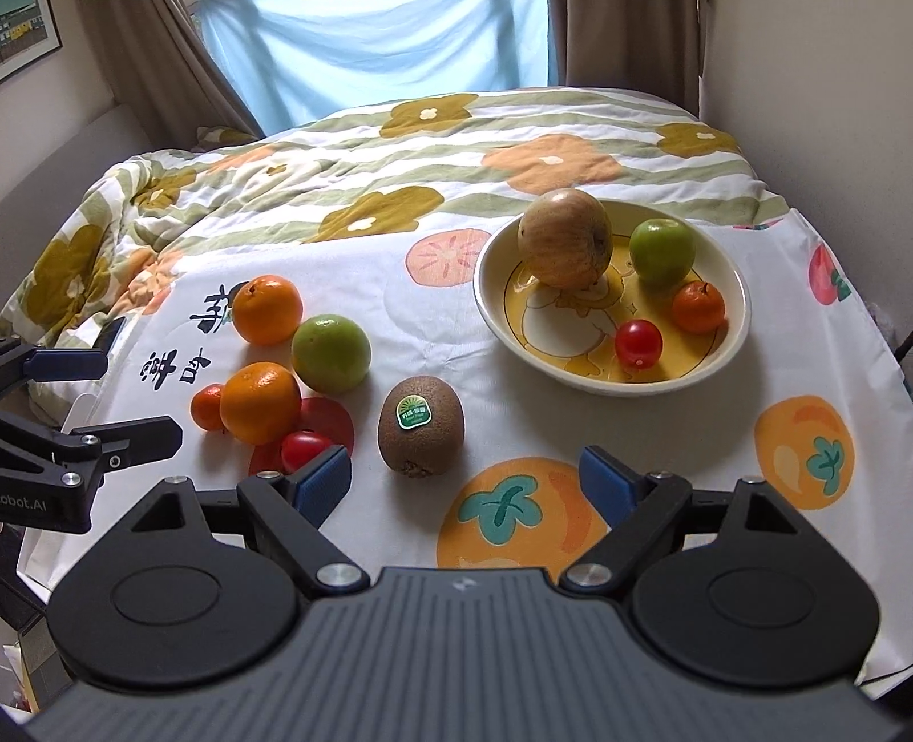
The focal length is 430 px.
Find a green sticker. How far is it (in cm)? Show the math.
Position in the image: (413, 412)
Opposite edges: (396, 416), (430, 406)
Span in pixels = √((430 − 396)² + (416 − 406)²) = 35 px
True span ≈ 2.0 cm
Distance = focal length × true span / span in pixels = 430 × 2.0 / 35 = 24.6 cm
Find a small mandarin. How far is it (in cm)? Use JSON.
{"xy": [697, 306], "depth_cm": 25.3}
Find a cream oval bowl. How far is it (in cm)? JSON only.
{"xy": [490, 308], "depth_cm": 27.7}
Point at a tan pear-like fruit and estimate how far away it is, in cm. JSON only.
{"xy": [564, 238], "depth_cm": 26.4}
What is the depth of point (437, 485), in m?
0.238
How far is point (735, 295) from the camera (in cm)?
25.9
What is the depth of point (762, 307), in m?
0.282
